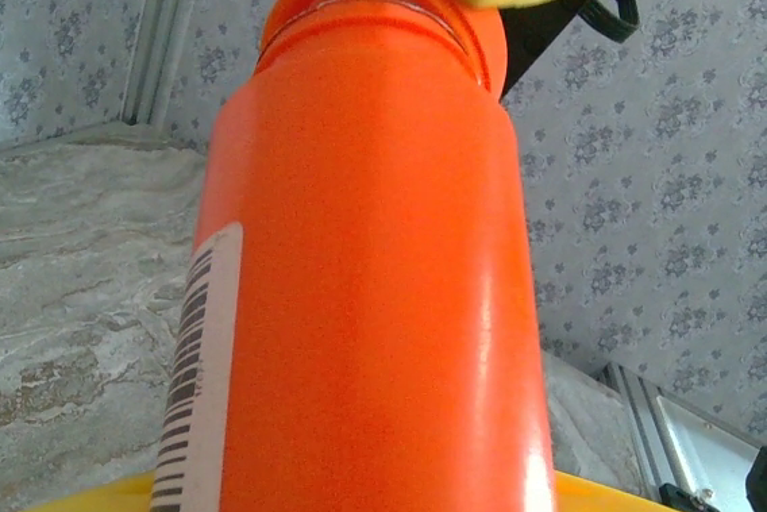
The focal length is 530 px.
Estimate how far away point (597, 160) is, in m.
0.62
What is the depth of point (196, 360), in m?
0.06
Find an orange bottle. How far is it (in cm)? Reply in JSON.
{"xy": [354, 469], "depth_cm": 4.9}
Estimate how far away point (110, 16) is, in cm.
59.3
